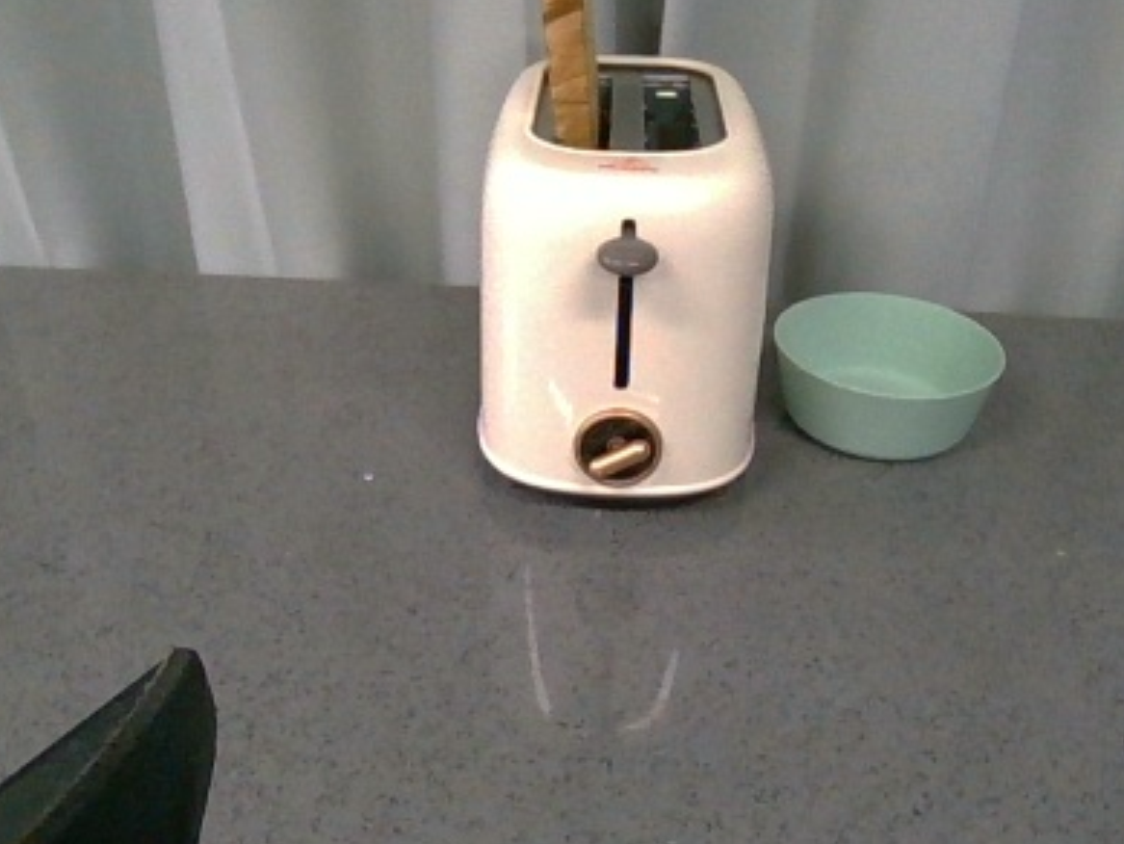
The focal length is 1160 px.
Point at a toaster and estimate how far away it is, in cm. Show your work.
Pixel: (628, 252)
Edges: (480, 276), (766, 280)
Apparent size = sqrt((766 - 480)^2 + (280 - 276)^2) = 286 px
Physical size ≈ 12.4 cm
Depth = focal length * physical size / apparent size = 1160 * 12.4 / 286 = 50.3 cm
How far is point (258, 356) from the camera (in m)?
0.686
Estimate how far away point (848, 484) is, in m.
0.577
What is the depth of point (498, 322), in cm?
51.4
